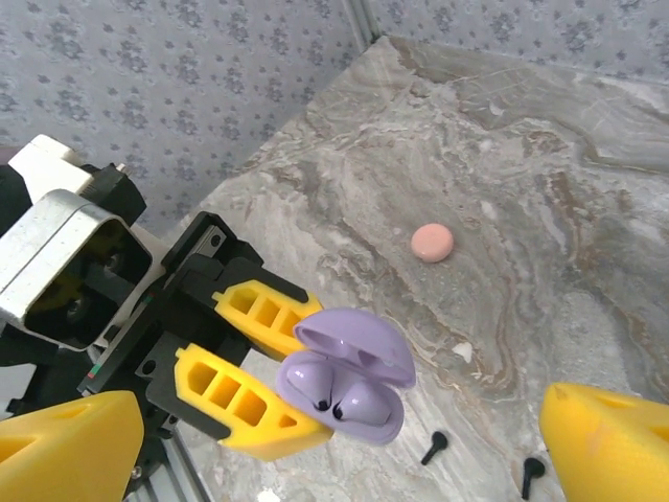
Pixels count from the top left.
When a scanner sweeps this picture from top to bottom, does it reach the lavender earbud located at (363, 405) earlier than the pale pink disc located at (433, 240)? No
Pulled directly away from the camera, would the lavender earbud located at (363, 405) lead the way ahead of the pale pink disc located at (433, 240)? No
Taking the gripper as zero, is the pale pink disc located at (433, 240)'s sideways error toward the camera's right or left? Right
